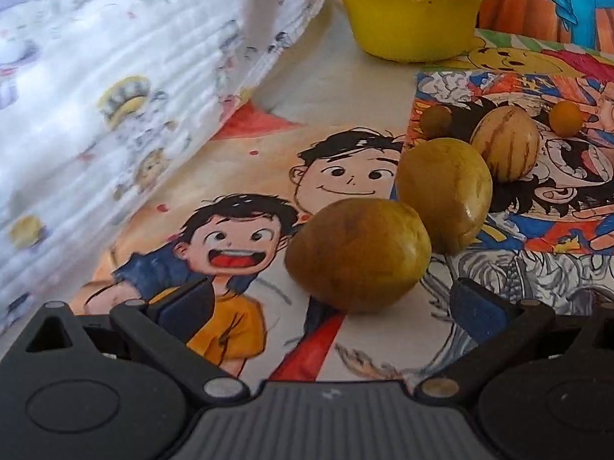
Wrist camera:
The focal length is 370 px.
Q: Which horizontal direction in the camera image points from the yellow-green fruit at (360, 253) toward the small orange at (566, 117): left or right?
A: right
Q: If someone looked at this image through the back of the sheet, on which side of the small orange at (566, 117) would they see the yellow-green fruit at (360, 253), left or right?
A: right
